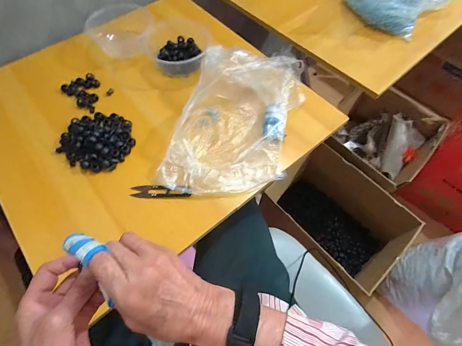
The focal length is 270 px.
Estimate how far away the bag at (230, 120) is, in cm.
49.4
